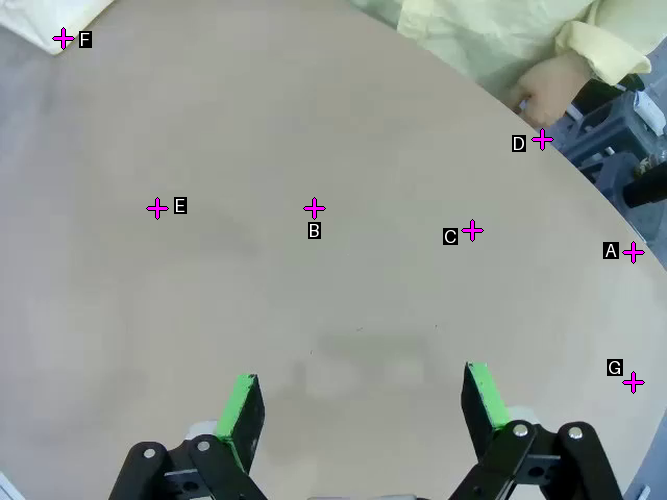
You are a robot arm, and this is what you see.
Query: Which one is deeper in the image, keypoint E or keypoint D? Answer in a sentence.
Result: In this photo, of keypoint D and keypoint E, the more distant one is keypoint D.
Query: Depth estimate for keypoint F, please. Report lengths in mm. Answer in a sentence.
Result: Along the camera's viewing axis, keypoint F is 288 millimeters out.
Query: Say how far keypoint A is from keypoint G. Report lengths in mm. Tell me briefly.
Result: Straight-line distance, keypoint A to keypoint G: 141 millimeters.
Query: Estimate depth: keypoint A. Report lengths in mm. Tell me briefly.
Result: Keypoint A lies at roughly 319 millimeters from the camera.
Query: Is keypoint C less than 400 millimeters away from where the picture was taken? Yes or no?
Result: Yes.
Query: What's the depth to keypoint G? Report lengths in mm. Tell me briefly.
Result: The camera is separated from keypoint G by 292 millimeters.
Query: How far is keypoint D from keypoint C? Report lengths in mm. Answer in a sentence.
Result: In the real scene, keypoint D and keypoint C are separated by 140 millimeters, point to point.
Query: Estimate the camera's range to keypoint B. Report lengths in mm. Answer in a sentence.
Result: In camera coordinates, keypoint B has a depth of 294 millimeters.
